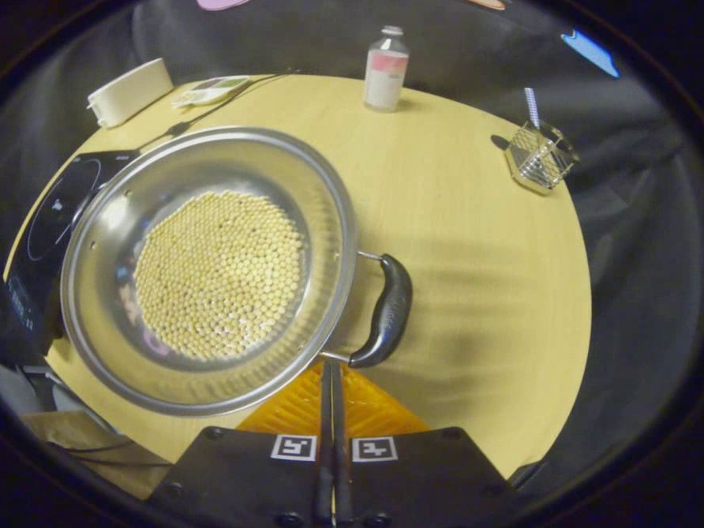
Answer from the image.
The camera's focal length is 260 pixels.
Prompt: Please identify which of pixel (547, 308) and pixel (527, 219) is nearest the camera.
Response: pixel (547, 308)

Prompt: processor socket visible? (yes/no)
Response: no

